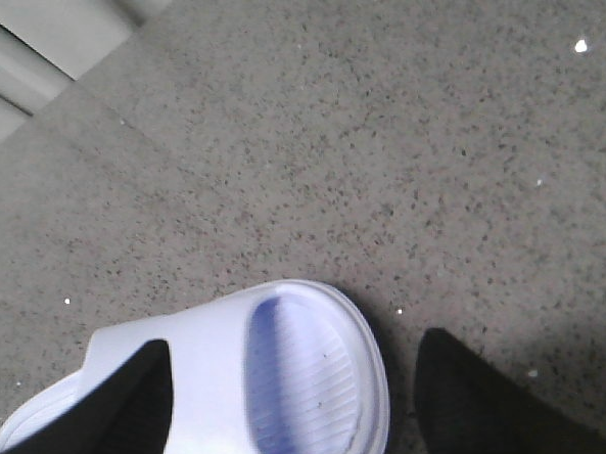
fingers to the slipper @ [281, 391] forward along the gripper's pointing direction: 7 centimetres
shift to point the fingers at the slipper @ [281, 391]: left 1 centimetre, then down 6 centimetres
